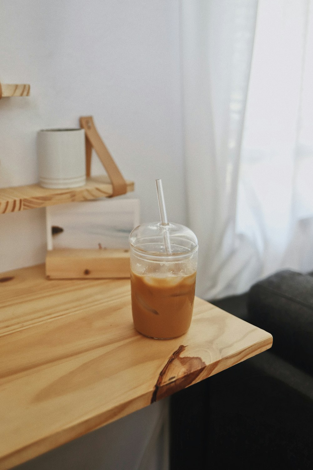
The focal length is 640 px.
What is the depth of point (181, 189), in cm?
117.7
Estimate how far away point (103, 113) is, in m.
1.03
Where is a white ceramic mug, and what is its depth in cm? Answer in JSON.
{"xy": [61, 158], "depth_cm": 93.7}
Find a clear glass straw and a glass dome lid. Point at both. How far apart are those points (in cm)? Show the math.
Clear glass straw: at (163, 215), depth ≈ 84.0 cm
Glass dome lid: at (162, 238), depth ≈ 83.0 cm
Offset across the image ≈ 3.0 cm
Depth offset = 84.0 - 83.0 = 1.0 cm
Straight-line distance = √(offset across the image² + depth offset²) = √(3.0² + 1.0²) = 3.2 cm
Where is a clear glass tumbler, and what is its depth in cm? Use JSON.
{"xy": [163, 278], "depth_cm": 79.2}
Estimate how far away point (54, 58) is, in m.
0.96
